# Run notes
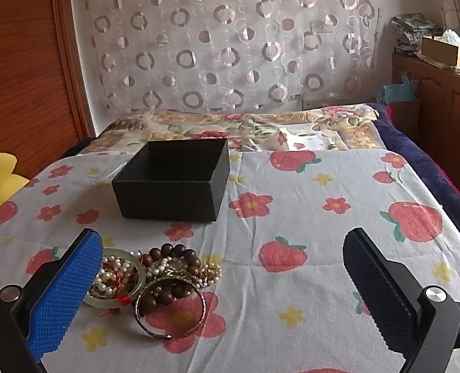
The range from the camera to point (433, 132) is 1.48 m.
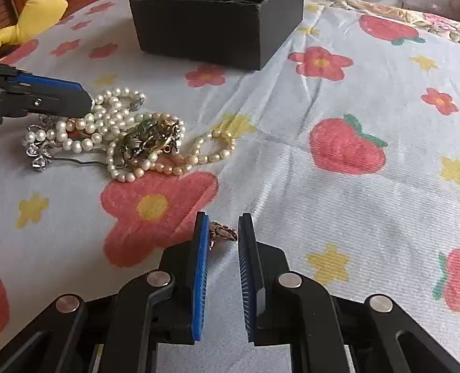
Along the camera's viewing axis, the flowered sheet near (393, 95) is 0.19 m out.
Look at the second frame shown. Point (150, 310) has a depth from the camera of 0.07 m.
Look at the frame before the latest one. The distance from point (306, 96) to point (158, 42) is 1.20 m.
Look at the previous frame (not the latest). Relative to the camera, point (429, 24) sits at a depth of 1.55 m.
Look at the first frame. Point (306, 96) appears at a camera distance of 2.11 m.
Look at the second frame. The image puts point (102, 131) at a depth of 0.18 m.
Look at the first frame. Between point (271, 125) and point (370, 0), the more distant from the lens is point (370, 0).
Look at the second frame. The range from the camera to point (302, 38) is 0.25 m.
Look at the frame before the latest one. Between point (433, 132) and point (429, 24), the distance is 0.88 m.
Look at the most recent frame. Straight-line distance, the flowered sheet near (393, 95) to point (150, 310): 0.22 m.
